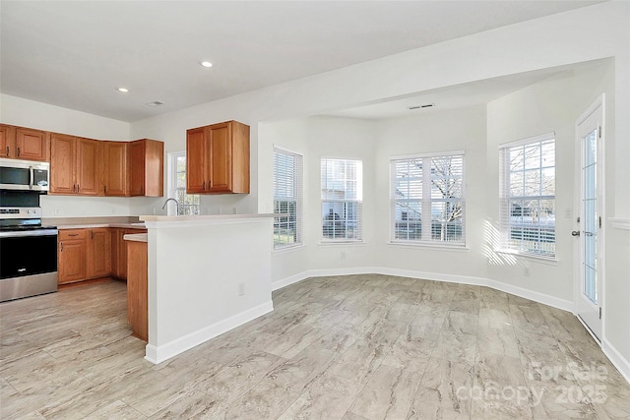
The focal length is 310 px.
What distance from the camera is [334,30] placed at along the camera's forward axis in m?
2.76

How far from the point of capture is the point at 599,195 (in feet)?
8.89

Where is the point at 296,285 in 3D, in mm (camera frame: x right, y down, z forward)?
(-286, 1189, 4816)

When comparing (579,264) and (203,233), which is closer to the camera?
(203,233)

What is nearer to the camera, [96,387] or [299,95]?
[96,387]

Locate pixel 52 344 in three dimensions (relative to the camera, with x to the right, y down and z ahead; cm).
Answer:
(-234, 120, 274)

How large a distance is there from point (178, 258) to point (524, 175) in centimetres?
450

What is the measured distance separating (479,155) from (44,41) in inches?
220

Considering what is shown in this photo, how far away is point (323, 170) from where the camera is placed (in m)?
5.54

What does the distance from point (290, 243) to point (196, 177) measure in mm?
1823

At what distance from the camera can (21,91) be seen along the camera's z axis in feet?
14.0

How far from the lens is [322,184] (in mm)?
5527

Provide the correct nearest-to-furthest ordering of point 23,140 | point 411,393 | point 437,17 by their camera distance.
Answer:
point 411,393
point 437,17
point 23,140

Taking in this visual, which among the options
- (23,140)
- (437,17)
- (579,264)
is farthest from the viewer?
(23,140)

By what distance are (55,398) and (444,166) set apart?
212 inches

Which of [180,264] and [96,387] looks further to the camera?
[180,264]

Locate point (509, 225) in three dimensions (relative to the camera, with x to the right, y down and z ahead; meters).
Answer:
(2.84, 0.23, 4.48)

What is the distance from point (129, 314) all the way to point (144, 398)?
125 cm

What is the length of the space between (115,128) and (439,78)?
5.57 metres

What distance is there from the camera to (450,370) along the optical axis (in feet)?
7.62

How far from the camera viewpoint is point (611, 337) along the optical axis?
2.46 metres

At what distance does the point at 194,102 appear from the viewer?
15.3ft

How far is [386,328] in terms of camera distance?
313cm
